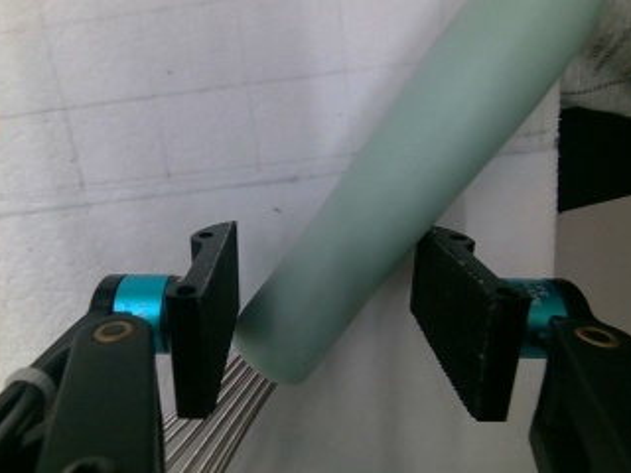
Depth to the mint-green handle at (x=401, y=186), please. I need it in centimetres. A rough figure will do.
8 centimeters.
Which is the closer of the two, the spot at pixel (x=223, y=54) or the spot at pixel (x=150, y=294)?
The spot at pixel (x=150, y=294).
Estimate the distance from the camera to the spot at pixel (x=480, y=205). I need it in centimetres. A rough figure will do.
11 centimeters.
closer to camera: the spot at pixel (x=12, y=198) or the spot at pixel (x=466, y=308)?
The spot at pixel (x=466, y=308).
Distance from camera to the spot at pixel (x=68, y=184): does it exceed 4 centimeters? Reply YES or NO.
YES.
